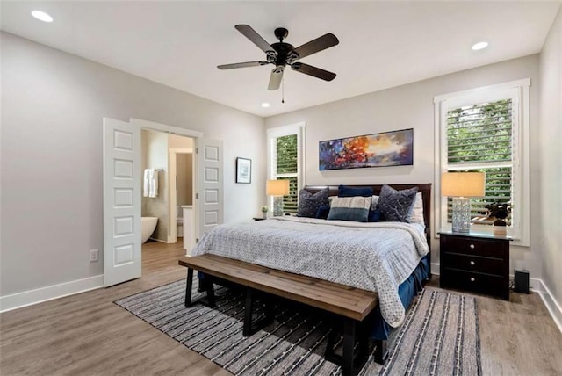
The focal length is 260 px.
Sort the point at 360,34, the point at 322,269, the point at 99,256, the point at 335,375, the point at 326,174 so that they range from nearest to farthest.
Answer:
the point at 335,375 < the point at 322,269 < the point at 360,34 < the point at 99,256 < the point at 326,174

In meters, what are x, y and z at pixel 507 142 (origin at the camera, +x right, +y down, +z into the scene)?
(2.77, -0.55, 3.21)

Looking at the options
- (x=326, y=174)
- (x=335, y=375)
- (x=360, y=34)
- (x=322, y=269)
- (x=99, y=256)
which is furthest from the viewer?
(x=326, y=174)

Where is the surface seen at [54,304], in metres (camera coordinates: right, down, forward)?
(-2.35, 1.21, 2.74)

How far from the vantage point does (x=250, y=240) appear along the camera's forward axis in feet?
8.54

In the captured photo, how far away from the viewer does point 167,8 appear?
7.45 ft

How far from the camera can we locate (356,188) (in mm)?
4023

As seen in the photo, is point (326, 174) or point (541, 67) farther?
point (326, 174)

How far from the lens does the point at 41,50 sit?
112 inches

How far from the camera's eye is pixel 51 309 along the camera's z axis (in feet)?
8.58

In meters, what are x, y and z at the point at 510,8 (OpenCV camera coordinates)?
(1.98, -1.55, 2.27)

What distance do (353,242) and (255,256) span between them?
37.7 inches

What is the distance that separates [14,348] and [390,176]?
446 cm

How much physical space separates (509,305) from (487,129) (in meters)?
2.06

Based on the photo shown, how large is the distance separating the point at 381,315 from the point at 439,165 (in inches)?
106

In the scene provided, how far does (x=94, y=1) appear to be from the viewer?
2.19 meters

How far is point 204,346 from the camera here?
196 cm

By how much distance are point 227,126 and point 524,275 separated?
4724 millimetres

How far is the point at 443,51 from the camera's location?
2.98 meters

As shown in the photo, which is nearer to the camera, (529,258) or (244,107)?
(529,258)

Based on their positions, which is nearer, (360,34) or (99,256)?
(360,34)

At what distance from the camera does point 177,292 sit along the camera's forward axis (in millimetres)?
3029

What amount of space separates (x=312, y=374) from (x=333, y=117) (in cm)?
397
